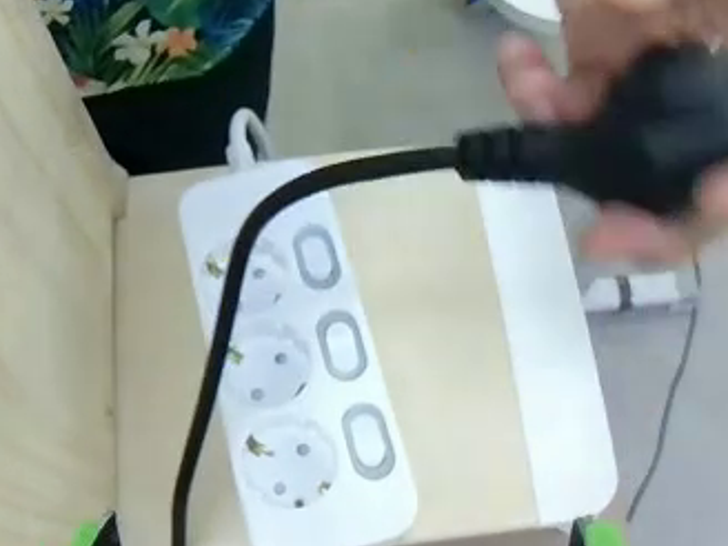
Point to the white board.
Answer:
[542, 365]

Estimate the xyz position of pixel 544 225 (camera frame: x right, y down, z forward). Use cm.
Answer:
(9.1, -2.4, 39.8)

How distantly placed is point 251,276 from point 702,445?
1191 millimetres

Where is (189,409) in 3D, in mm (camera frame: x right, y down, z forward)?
(-79, 62, 357)

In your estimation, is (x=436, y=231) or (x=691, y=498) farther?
(x=691, y=498)

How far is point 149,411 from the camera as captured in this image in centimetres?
35.6

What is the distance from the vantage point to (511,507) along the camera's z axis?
344 millimetres

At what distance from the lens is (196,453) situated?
337mm

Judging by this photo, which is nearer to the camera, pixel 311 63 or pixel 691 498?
pixel 691 498

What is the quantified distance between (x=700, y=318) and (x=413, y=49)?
31.11 inches

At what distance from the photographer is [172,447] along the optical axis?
0.350 metres

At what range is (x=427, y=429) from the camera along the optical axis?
0.357 metres

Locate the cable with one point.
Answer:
[200, 409]

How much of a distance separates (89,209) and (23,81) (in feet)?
0.285

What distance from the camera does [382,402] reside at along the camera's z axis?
1.053 ft

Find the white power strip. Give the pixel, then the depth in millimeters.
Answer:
(294,365), 328 millimeters

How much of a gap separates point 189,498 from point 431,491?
0.107 m

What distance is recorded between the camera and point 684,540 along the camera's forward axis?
1.236m

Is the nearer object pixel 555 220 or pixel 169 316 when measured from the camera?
pixel 169 316

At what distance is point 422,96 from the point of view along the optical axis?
160.2 centimetres
